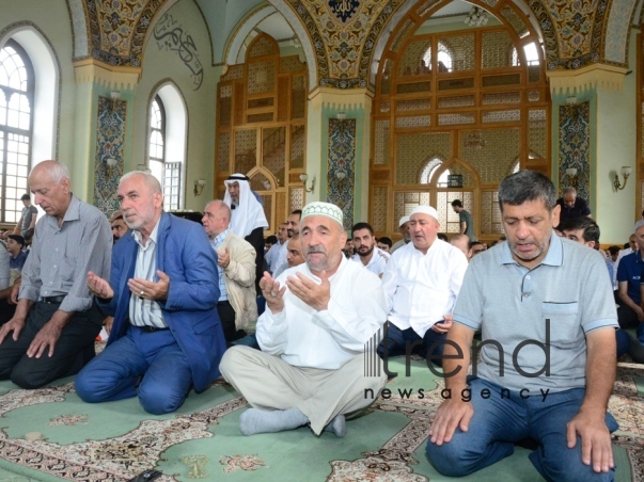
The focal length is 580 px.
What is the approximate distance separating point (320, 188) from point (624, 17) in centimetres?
517

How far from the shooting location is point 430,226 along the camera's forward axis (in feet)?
13.2

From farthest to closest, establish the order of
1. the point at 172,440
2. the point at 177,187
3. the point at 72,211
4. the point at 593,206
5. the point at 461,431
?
the point at 177,187 → the point at 593,206 → the point at 72,211 → the point at 172,440 → the point at 461,431

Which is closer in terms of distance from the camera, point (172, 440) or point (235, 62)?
point (172, 440)

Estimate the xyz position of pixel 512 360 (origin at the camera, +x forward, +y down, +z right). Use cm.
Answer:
(200, 41, 65)

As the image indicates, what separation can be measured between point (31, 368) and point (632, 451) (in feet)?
9.04

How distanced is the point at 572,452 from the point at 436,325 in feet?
6.84

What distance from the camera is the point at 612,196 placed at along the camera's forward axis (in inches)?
344

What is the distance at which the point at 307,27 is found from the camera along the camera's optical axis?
32.9ft

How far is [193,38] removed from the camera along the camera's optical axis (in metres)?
11.8

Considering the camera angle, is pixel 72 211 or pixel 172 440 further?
pixel 72 211

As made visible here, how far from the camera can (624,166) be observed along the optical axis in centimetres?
883

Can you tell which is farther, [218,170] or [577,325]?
[218,170]

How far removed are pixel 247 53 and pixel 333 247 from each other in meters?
10.3

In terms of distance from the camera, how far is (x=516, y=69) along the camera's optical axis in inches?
386

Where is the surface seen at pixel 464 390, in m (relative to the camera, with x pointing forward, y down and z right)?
(1.97, 0.50, 0.48)

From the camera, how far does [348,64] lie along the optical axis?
32.7ft

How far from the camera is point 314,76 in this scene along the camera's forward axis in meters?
10.0

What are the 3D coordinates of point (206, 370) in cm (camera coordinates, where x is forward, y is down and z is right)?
(280, 62, -55)

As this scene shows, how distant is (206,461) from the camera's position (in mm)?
2041

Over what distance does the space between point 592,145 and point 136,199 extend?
7757 mm

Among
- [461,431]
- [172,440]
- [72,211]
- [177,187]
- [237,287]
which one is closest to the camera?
[461,431]

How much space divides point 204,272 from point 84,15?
7.84 meters
